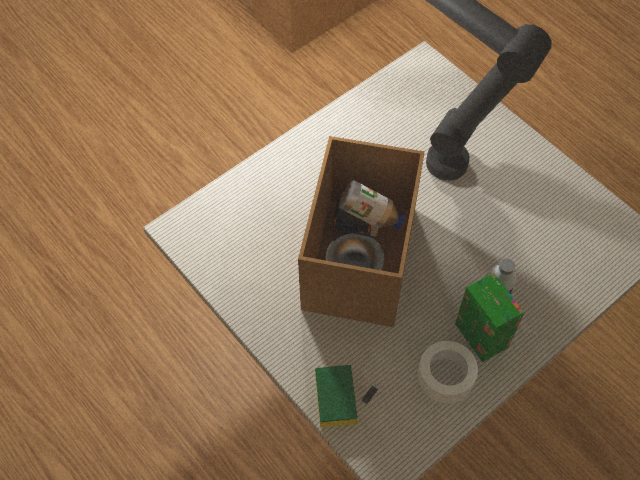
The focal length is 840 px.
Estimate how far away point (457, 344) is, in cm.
169.9
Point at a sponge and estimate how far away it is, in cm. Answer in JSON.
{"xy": [335, 396], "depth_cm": 165.6}
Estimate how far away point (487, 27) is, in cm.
160.4
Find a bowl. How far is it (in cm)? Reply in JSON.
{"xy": [356, 251], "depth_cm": 185.8}
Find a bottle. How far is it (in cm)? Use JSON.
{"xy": [370, 206], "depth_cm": 172.3}
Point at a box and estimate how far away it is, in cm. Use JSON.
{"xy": [488, 317], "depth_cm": 159.9}
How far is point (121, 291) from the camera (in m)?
2.560
